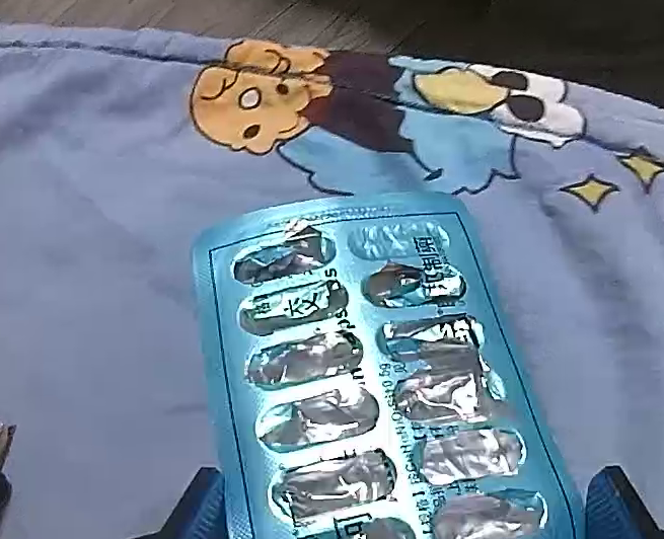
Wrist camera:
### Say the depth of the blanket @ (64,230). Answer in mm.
The distance from the camera to the blanket @ (64,230) is 226 mm.

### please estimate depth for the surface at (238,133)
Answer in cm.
The surface at (238,133) lies at roughly 22.9 cm from the camera.

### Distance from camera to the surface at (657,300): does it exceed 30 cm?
No.

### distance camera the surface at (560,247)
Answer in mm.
The z-distance from the camera to the surface at (560,247) is 184 mm.

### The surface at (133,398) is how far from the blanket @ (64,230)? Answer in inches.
The estimated distance from the surface at (133,398) to the blanket @ (64,230) is 2.9 in.

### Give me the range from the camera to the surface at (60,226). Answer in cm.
Along the camera's viewing axis, the surface at (60,226) is 22.7 cm out.

